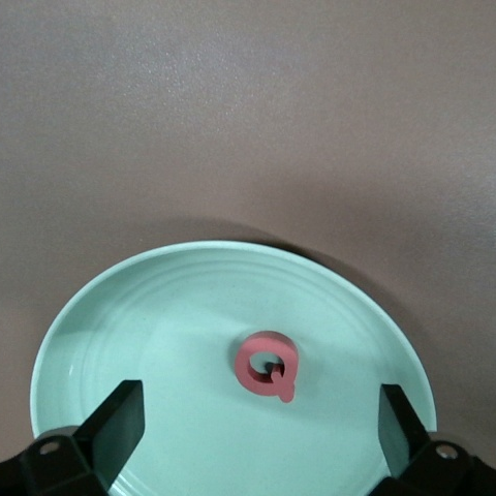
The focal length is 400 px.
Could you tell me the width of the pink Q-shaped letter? 3.1 centimetres
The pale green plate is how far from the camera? 20.5 centimetres
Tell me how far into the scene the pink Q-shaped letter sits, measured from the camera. 20.3 centimetres
